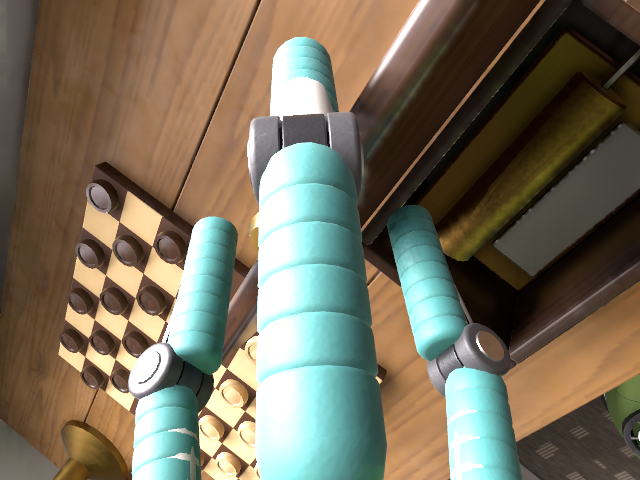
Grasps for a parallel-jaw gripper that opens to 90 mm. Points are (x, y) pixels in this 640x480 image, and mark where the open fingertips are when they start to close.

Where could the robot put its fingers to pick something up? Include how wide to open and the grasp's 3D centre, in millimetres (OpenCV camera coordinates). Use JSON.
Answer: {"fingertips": [[93, 210], [116, 172]], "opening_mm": 59, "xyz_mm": [-186, -41, 419]}

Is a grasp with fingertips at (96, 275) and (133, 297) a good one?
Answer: No

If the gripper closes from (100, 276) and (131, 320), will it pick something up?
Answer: Yes

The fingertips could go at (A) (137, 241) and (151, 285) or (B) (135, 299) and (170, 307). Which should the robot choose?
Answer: B

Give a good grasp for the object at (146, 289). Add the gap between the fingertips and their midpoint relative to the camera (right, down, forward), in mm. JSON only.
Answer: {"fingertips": [[136, 278], [168, 322]], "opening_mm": 50, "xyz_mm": [-157, 57, 454]}

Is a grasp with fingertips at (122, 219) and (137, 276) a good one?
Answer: Yes

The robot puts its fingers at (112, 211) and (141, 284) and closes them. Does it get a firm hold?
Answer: No

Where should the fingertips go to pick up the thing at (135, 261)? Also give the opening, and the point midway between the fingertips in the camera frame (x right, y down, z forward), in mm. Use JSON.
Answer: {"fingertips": [[114, 224], [145, 273]], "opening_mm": 51, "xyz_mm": [-171, 9, 437]}

